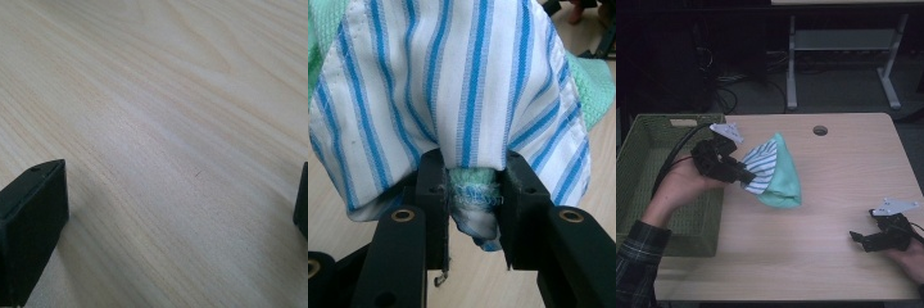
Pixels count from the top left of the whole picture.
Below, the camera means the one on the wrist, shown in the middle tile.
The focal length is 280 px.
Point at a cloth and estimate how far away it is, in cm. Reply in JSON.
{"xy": [449, 84], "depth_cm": 8.4}
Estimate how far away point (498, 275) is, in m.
0.270
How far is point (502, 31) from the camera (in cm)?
8.4
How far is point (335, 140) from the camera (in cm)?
9.6
